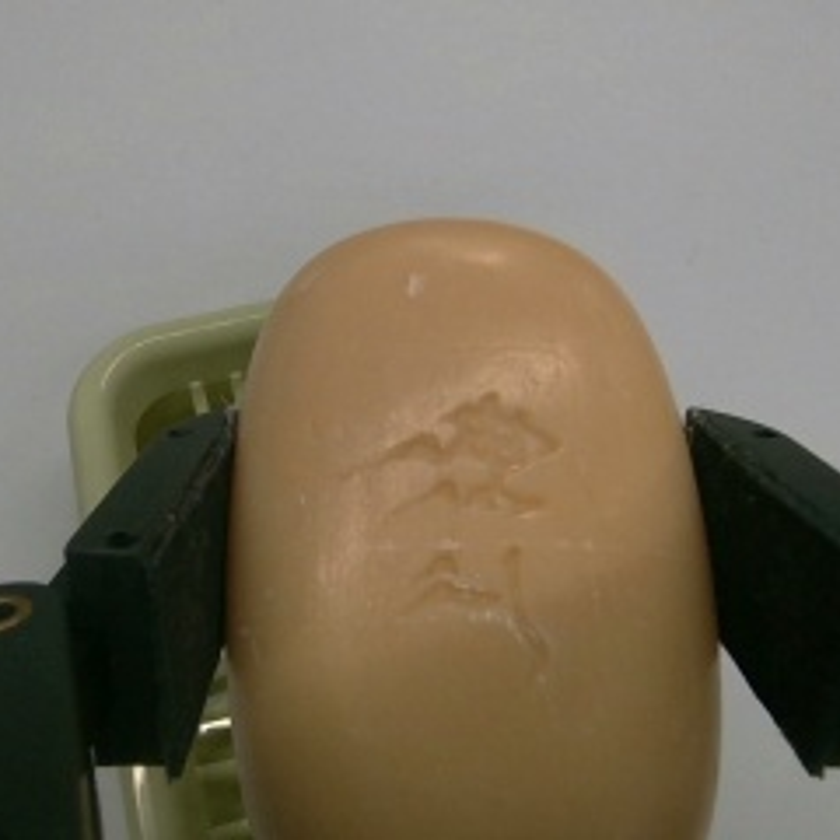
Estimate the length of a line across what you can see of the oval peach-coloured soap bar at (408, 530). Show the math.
True span ~ 5.1 cm
Edges: (236, 530), (698, 530)
Span in pixels = 698 - 236 = 462 px
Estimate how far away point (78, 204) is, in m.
0.213
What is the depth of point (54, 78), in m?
0.239
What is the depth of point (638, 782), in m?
0.072
